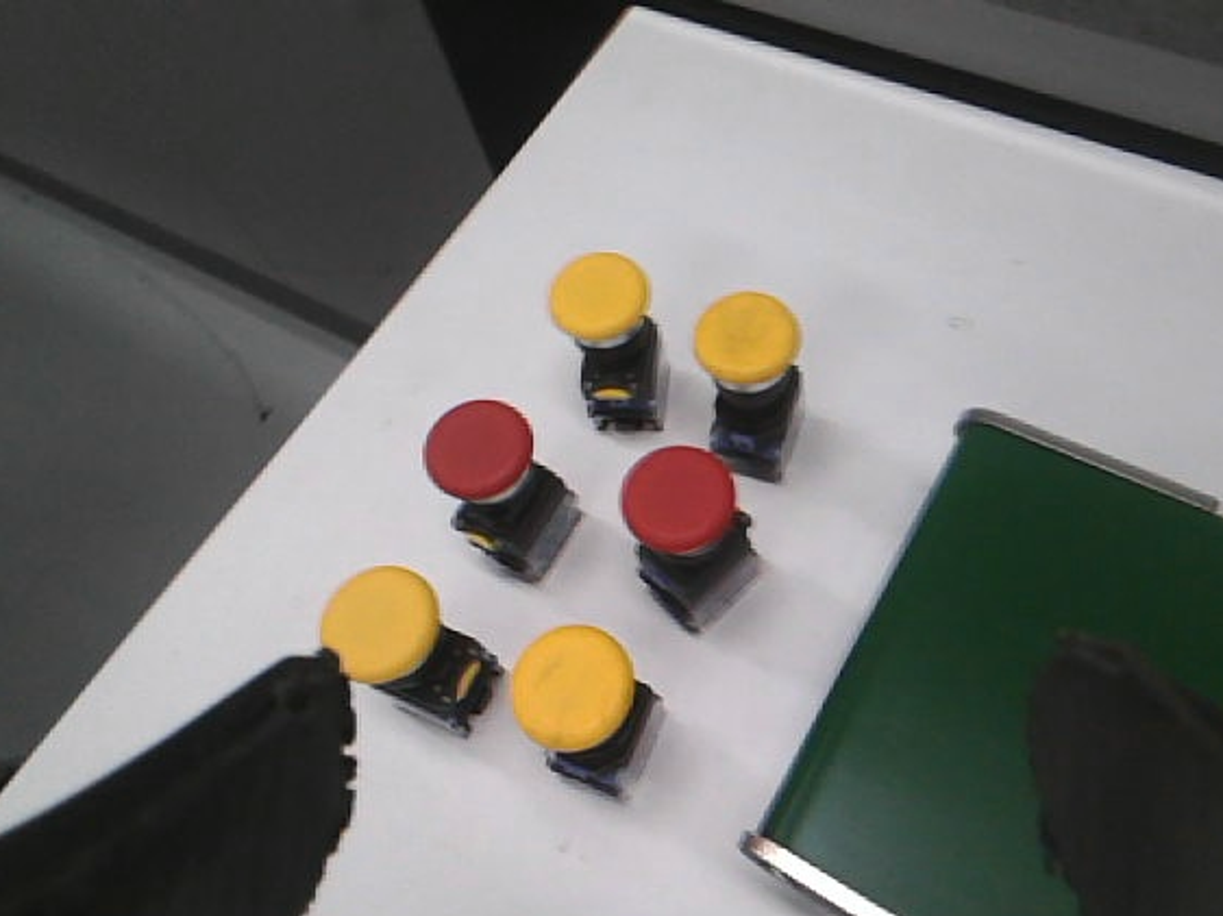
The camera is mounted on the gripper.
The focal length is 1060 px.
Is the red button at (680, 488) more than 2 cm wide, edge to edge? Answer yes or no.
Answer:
Yes.
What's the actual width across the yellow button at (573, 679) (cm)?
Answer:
3.7 cm.
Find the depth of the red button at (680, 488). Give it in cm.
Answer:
34.2 cm.
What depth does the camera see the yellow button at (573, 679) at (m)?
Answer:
0.318 m.
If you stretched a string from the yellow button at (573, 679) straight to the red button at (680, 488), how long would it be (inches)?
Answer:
2.7 in.
